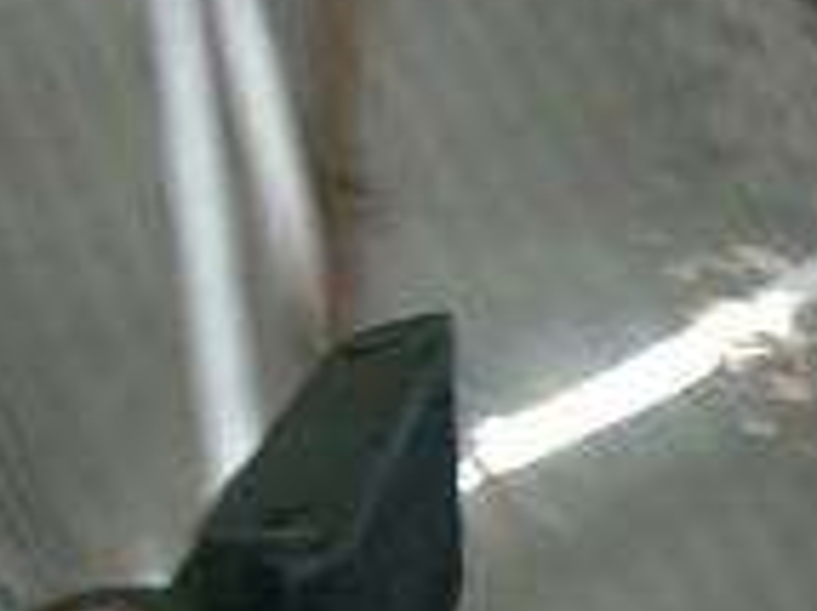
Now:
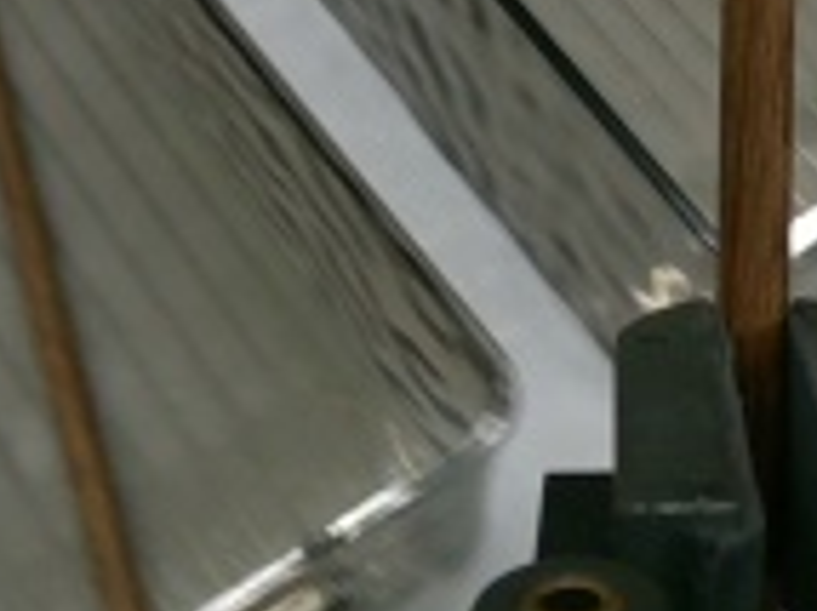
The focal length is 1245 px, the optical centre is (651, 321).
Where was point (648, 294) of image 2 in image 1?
out of view
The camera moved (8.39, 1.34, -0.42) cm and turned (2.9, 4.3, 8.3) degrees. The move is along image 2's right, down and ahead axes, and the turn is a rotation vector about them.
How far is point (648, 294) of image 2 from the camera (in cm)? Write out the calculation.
In image 1: out of view, so can't triangulate
Depth ≈ 23.2 cm
